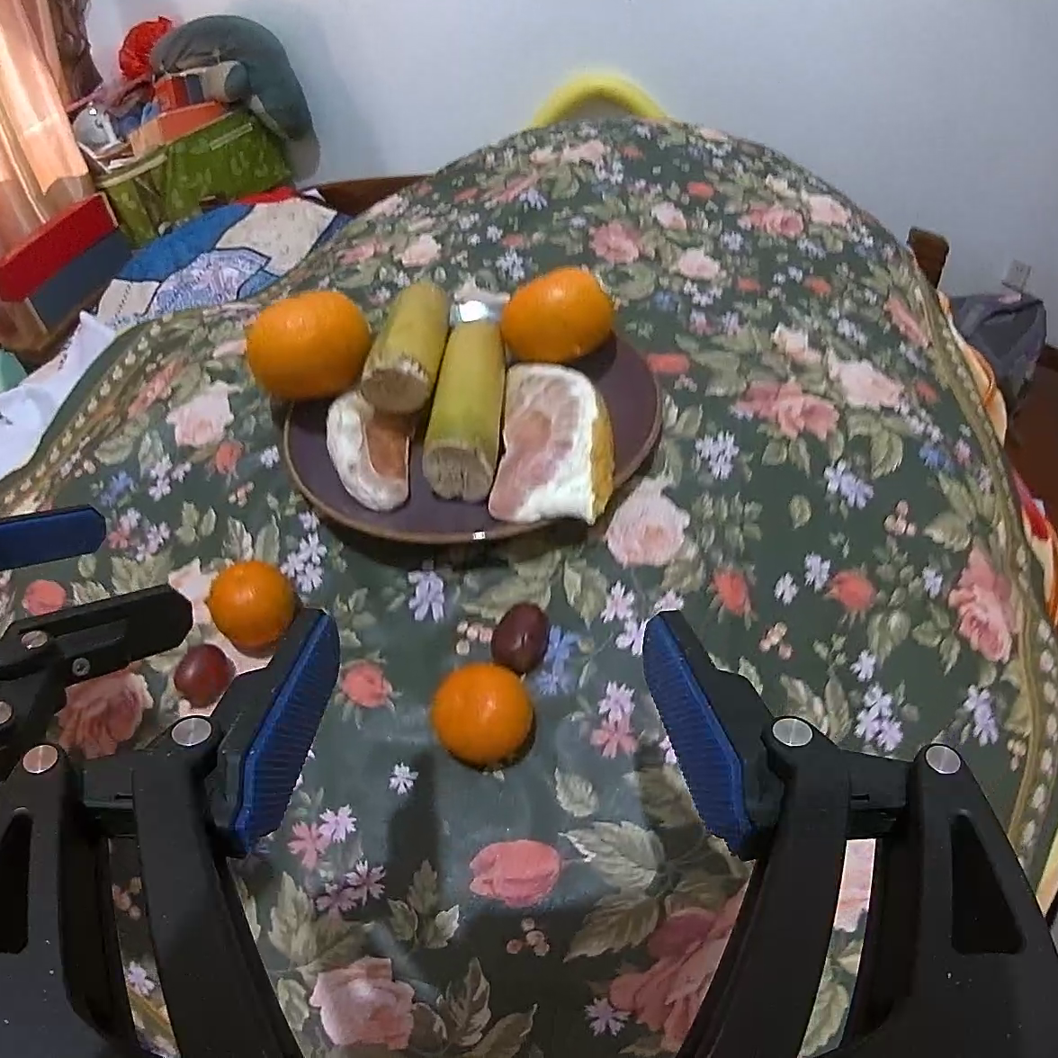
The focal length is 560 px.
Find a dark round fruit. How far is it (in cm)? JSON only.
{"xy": [521, 637], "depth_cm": 19.3}
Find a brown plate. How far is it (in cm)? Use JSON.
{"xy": [425, 519], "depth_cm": 23.8}
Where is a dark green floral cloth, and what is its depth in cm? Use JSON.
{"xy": [826, 507], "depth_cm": 23.1}
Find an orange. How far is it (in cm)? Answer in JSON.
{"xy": [306, 345], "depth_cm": 25.2}
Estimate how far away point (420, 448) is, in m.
0.275
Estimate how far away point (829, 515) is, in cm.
22.8
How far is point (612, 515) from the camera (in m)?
0.235
